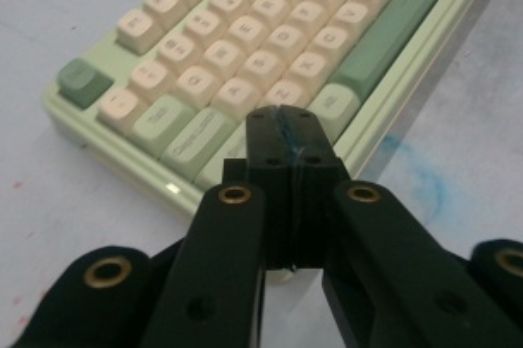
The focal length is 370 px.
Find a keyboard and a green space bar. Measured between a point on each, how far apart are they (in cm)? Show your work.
Keyboard: pixel (312, 31), depth ≈ 17.7 cm
Green space bar: pixel (363, 68), depth ≈ 16.1 cm
Difference in the image plane ≈ 2.9 cm
Depth difference = 17.7 − 16.1 = 1.6 cm
Distance = √(difference in the image plane² + depth difference²) = √(2.9² + 1.6²) = 3.3 cm
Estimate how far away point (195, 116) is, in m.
0.162
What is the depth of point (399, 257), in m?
0.061
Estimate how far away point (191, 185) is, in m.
0.149
